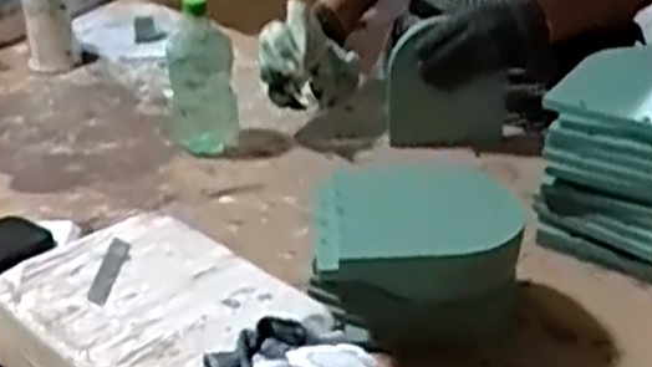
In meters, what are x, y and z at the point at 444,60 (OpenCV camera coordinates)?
(0.138, -0.143, 1.122)

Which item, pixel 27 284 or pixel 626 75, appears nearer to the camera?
pixel 27 284

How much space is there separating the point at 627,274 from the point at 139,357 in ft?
1.800

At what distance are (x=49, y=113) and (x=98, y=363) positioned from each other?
0.639 meters

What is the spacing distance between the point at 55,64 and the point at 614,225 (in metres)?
0.845

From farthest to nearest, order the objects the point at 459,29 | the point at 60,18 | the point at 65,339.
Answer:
1. the point at 60,18
2. the point at 459,29
3. the point at 65,339

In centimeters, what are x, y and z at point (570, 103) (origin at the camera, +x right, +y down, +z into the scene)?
(24.9, -8.1, 98.8)

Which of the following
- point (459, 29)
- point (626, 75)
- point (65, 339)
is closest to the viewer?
point (65, 339)

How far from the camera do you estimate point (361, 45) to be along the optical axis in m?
1.386

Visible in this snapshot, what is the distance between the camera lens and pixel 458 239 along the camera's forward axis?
2.807 feet

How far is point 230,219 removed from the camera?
116.4 cm

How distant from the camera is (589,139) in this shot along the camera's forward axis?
984 millimetres

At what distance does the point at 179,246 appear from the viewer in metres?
0.875

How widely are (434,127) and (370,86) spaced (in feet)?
0.776

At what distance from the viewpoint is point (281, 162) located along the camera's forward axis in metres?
1.205

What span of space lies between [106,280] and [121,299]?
1.09 inches

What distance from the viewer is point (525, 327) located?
895 millimetres

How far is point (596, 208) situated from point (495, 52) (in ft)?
0.742

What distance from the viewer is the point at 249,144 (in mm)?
1283

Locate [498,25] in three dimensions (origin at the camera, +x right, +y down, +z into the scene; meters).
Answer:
(0.200, -0.183, 1.127)

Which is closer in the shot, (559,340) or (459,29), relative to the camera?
(559,340)

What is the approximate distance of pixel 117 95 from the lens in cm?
140.2

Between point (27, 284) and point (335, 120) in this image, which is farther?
point (335, 120)
